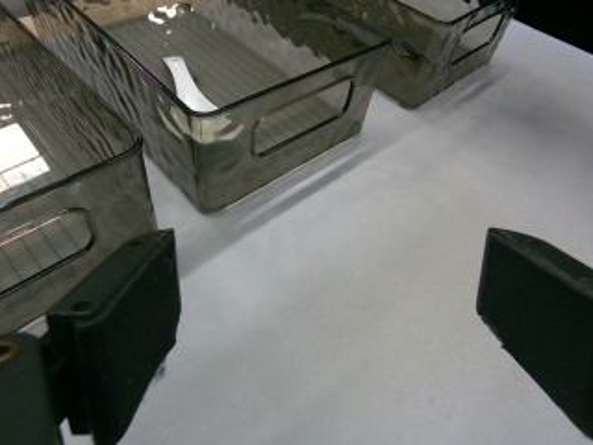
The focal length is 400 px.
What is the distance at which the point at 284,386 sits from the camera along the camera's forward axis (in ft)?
0.628

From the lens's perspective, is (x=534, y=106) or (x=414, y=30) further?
(x=534, y=106)

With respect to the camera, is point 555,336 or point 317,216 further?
point 317,216

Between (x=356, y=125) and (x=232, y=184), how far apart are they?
118 millimetres

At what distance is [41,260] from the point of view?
21.7 centimetres

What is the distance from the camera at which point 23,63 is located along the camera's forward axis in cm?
26.9

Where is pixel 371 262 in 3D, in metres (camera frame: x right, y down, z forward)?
(0.045, 0.024, 0.243)

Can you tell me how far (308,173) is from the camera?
284 mm

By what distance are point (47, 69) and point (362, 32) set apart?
0.651 ft

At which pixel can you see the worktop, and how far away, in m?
[388, 279], 0.237 m

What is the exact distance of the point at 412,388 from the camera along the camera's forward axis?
0.198 metres

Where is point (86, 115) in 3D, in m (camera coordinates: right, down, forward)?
(-0.114, -0.058, 0.218)

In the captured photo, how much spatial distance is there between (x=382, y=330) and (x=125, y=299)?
0.558ft

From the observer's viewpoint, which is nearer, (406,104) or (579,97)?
(406,104)

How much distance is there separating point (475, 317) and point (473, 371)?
0.106 ft

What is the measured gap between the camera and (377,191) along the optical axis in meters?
0.280

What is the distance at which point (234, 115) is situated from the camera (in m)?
0.203

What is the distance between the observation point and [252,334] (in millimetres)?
206
